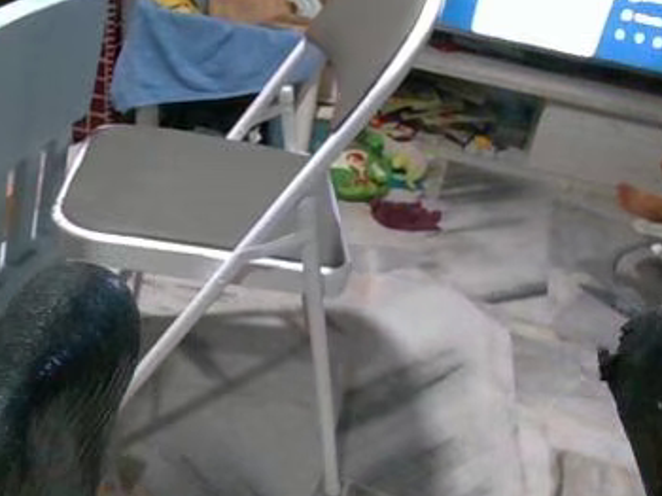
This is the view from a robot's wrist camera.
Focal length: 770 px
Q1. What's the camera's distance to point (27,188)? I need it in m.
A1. 0.945 meters or so.

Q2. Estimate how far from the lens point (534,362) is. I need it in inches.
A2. About 58.5 inches.

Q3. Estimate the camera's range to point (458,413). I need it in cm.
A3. Around 131.4 centimeters.

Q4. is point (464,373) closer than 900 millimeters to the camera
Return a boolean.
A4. false

